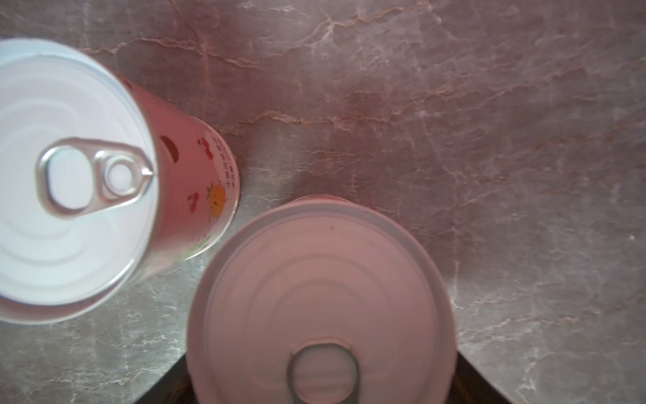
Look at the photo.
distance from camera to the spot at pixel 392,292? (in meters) approximately 0.063 meters
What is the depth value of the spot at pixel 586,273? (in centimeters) approximately 12.2 centimeters
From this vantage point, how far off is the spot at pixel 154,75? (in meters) approximately 0.124 meters
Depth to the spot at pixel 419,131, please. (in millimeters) approximately 122 millimeters
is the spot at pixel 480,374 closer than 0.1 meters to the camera yes
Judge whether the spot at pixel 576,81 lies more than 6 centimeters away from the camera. yes
